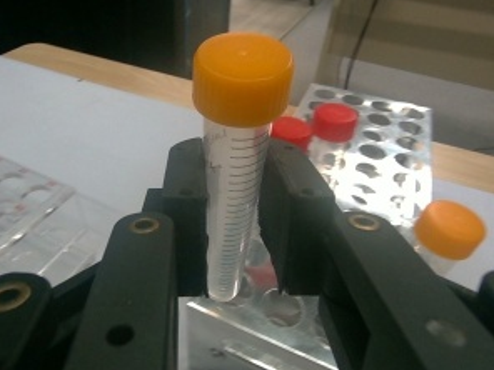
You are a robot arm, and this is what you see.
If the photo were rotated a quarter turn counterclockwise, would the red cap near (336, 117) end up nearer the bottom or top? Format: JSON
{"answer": "top"}

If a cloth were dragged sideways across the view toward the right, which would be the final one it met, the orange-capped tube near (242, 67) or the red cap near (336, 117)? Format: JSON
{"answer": "the red cap"}

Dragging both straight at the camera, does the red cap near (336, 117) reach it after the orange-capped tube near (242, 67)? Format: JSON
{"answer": "yes"}

